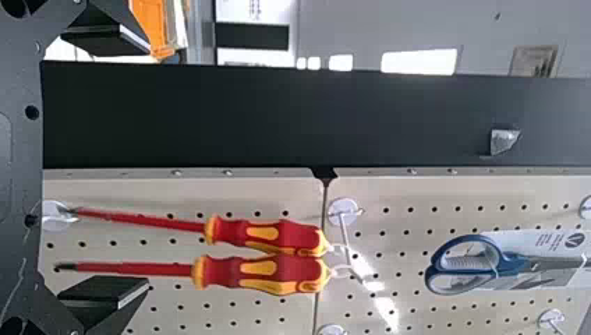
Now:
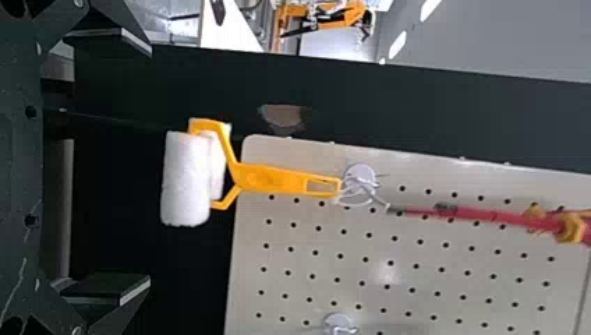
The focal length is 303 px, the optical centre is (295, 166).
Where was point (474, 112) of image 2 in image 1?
[196, 112]
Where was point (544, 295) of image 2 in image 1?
hidden
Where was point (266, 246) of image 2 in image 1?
out of view
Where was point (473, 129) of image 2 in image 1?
[198, 131]
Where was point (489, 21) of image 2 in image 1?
out of view
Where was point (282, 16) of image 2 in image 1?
out of view
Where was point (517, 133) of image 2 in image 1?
[249, 131]
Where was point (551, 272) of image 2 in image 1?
hidden
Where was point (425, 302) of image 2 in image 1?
[170, 316]
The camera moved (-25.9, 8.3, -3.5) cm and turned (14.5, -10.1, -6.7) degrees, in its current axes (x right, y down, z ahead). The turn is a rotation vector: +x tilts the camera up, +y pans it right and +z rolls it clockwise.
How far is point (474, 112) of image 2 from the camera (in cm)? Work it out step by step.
Match in image 1: (196, 112)
Lens distortion: small
With the camera's turn undone = (196, 112) rotated by (-14.5, 10.1, 6.7) degrees = (256, 182)
Parallax in x = 256 - 474 = -218 px
Pixels from centre = 256 - 295 = -39 px
Depth = (focal length * move right - pixels from centre * move ahead) / parallax = (303 * (-25.9) - (-39) * (-3.5)) / (-218) = (-7847.7 - 136.5) / (-218) = -7984.2 / (-218) = 36.6 cm
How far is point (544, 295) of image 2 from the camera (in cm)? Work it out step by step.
Match in image 1: hidden, so can't triangulate
Depth by eye ~ 33.7 cm
